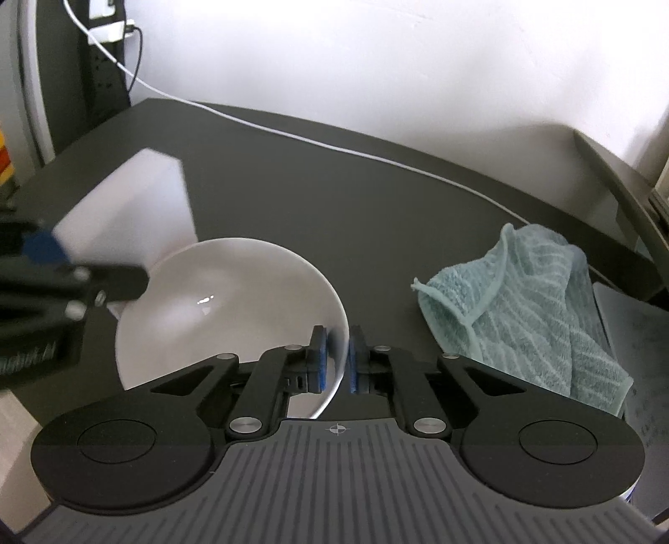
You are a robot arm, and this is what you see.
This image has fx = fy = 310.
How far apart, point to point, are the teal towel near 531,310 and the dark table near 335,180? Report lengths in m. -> 0.237
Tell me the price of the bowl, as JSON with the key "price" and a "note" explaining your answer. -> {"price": null, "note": "The price can't be told from the photo."}
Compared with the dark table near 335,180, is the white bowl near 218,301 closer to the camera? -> Yes
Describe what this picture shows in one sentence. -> A black gripper is in front of a white bowl on a dark table, with a white block-shaped item held by another dark device on the left and a crumpled teal cloth on the right.
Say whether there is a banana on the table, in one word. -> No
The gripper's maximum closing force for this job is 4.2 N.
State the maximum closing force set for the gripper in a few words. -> 4.2 N maximum
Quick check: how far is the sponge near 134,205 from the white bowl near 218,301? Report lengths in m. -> 0.070
